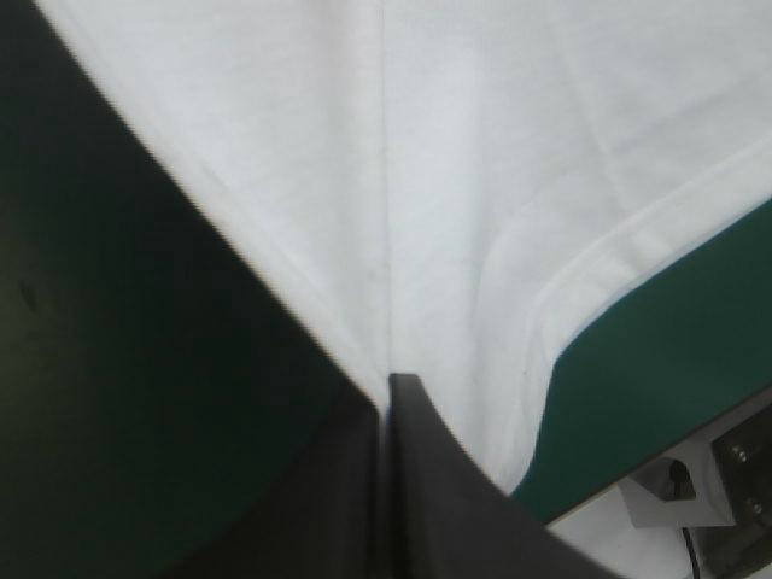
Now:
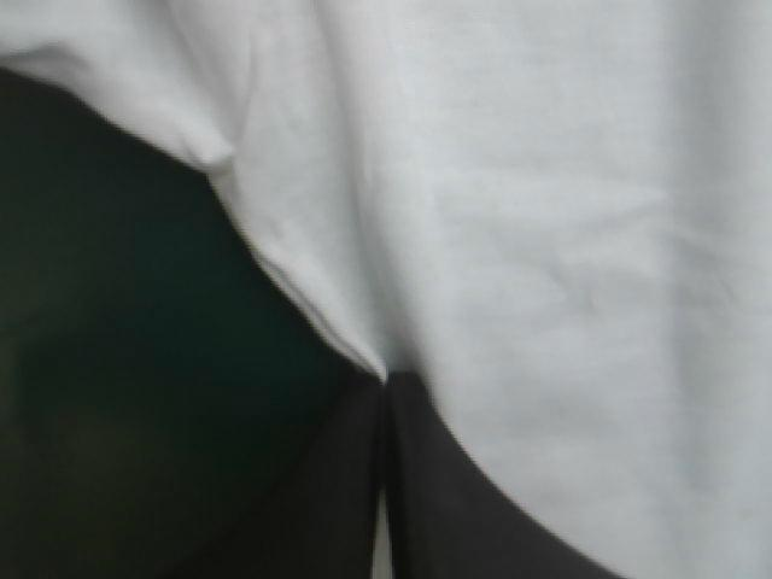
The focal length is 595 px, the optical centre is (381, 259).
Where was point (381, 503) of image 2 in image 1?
on the gripper
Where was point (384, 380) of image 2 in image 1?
on the gripper
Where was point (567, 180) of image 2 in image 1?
out of view
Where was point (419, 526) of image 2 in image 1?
on the gripper
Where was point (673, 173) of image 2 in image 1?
out of view
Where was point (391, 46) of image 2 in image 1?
out of view
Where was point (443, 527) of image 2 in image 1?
on the gripper
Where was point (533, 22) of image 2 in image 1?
out of view
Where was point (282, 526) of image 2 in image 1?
on the gripper
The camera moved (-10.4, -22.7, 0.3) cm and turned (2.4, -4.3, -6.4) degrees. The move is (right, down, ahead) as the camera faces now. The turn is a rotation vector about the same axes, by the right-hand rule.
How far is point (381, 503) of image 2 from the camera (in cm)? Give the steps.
In image 1: it moves with the camera, so can't triangulate
Estimated depth ≈ 11.0 cm
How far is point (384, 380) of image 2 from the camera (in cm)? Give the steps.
In image 1: it moves with the camera, so can't triangulate
Estimated depth ≈ 11.3 cm
